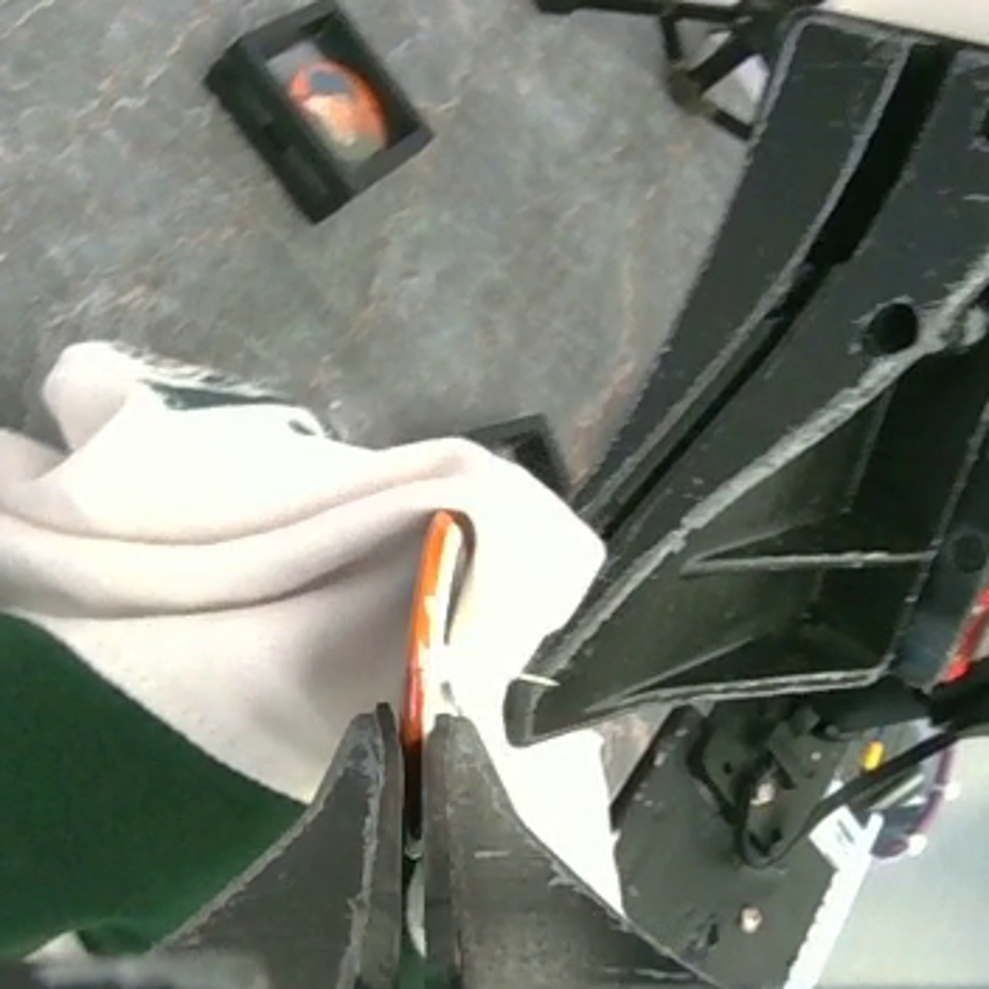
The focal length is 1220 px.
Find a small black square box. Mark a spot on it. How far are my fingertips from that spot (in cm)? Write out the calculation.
Where the fingertips would meet: at (416, 737), depth ≈ 14.9 cm
Small black square box: at (302, 82), depth ≈ 46.9 cm
Forward = object depth - fingertip depth = 46.9 - 14.9 = 32.0 cm
Right of the fingertips ≈ -4.9 cm
Down from the fingertips ≈ -21.3 cm
Total distance = √(forward² + right² + down²) = √(32.0² + (-4.9)² + (-21.3)²) = 38.8 cm
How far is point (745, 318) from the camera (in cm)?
18.9
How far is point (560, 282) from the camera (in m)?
0.555
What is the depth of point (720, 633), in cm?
20.0
